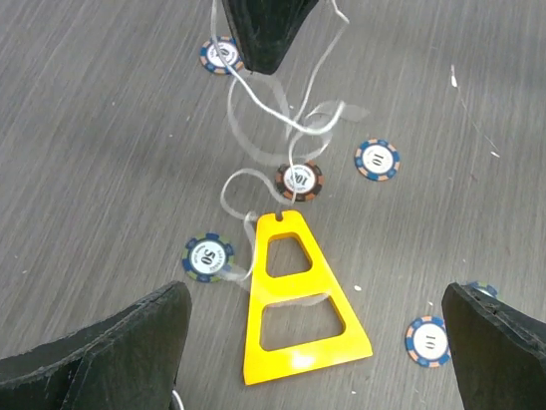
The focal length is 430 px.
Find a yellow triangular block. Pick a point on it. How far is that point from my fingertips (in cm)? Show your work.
Where the fingertips would meet: at (322, 293), depth ≈ 14.9 cm
Yellow triangular block: at (268, 364), depth ≈ 31.1 cm
Forward = object depth - fingertip depth = 31.1 - 14.9 = 16.2 cm
Right of the fingertips ≈ -4.2 cm
Down from the fingertips ≈ 7.1 cm
Total distance = √(forward² + right² + down²) = √(16.2² + (-4.2)² + 7.1²) = 18.2 cm
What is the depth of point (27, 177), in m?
0.341
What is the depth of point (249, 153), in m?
0.373
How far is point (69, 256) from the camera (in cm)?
32.9
